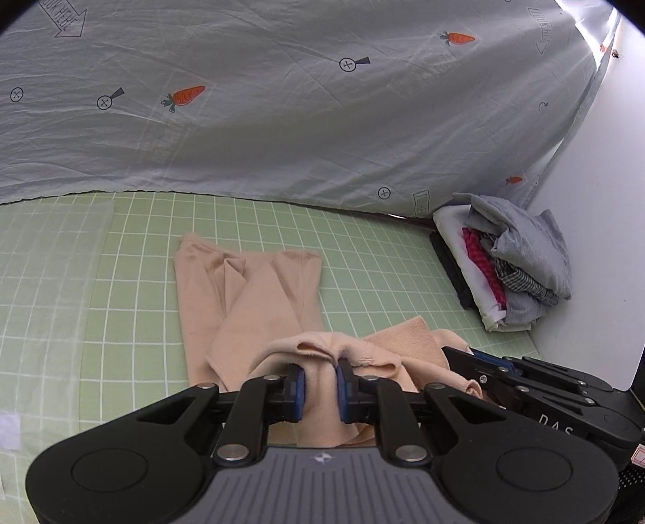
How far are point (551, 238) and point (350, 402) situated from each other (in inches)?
30.70

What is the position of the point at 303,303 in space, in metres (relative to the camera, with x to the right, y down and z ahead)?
(-0.026, 0.057, 0.414)

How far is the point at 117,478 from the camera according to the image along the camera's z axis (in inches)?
1.53

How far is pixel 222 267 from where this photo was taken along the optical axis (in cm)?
40.3

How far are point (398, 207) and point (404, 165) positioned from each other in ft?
0.35

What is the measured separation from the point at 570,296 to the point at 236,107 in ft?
2.66

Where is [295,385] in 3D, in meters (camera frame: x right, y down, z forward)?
(-0.010, 0.043, 0.100)

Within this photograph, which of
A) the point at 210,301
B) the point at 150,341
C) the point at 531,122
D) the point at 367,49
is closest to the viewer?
the point at 150,341

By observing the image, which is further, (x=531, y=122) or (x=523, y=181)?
(x=523, y=181)

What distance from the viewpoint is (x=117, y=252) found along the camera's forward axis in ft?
1.17

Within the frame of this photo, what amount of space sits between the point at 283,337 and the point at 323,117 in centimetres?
38.0

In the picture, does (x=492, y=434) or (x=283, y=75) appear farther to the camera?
(x=283, y=75)

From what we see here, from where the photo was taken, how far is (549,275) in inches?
19.63

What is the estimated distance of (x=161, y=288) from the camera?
1.155 feet

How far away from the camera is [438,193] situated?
2.154ft

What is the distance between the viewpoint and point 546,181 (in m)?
0.67

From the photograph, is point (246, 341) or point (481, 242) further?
point (481, 242)

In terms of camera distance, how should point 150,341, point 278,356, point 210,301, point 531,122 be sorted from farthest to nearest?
1. point 531,122
2. point 210,301
3. point 150,341
4. point 278,356

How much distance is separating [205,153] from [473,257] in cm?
57.8

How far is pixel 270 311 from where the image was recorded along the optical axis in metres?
0.36

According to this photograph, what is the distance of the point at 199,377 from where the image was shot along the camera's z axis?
0.28 m

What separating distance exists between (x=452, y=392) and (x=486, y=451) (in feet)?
0.11

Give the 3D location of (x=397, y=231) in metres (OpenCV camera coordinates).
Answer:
(0.182, -0.076, 0.721)
